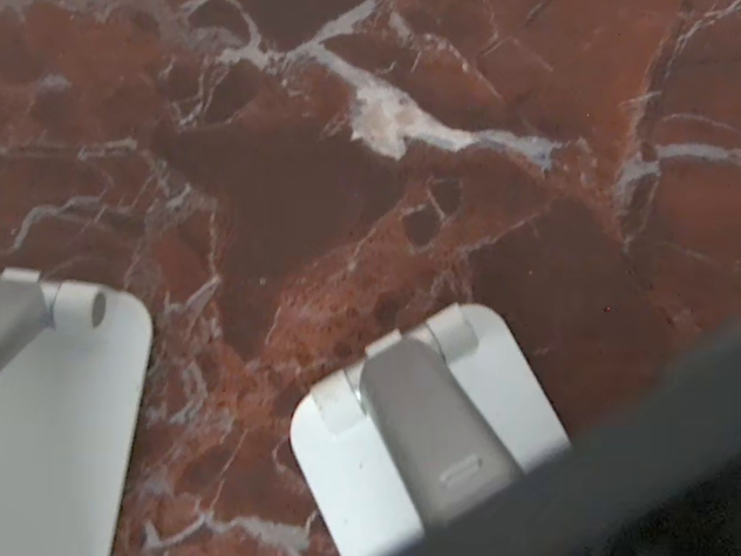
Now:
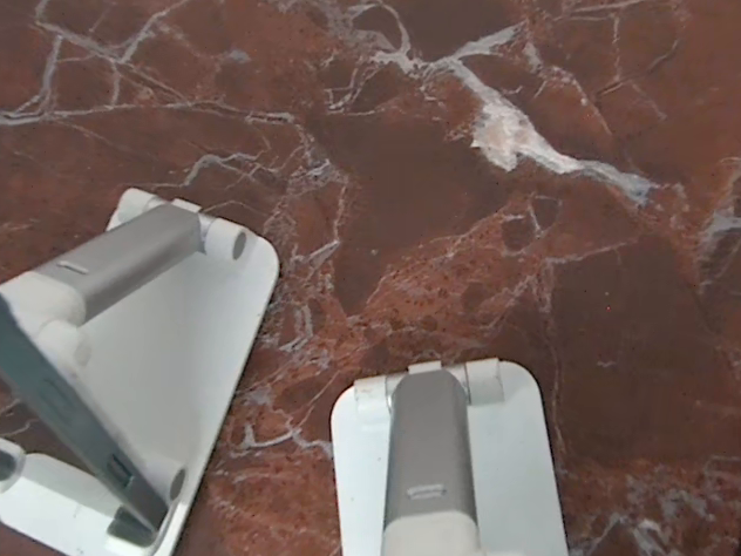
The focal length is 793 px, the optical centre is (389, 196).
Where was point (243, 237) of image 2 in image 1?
[101, 297]
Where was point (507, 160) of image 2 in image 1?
[394, 146]
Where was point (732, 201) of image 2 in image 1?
[638, 146]
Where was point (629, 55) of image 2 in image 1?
[503, 10]
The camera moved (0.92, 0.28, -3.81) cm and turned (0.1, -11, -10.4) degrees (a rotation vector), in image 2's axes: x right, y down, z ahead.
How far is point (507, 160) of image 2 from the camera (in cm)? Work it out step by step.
Same point in image 1: (394, 146)
Lens distortion: small
Corrected for the turn = (394, 146) rotated by (-0.1, 11, 10.4) degrees = (557, 162)
Shift in x = 557 − 507 = 50 px
Pixels from centre = 557 − 389 = 168 px
Depth = (focal length × move right − pixels from centre × move ahead) / shift = (793 × 0.92 − 168 × (-3.81)) / 50 = (729.56 − (-640.08)) / 50 = 1369.64 / 50 = 27.4 cm
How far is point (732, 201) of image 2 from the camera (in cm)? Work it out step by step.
Same point in image 1: (638, 146)
Lens distortion: small
Corrected for the turn = (638, 146) rotated by (-0.1, 11, 10.4) degrees = (823, 207)
Shift in x = 823 − 732 = 91 px
Pixels from centre = 823 − 389 = 434 px
Depth = (focal length × move right − pixels from centre × move ahead) / shift = (793 × 0.92 − 434 × (-3.81)) / 91 = (729.56 − (-1653.54)) / 91 = 2383.1 / 91 = 26.2 cm
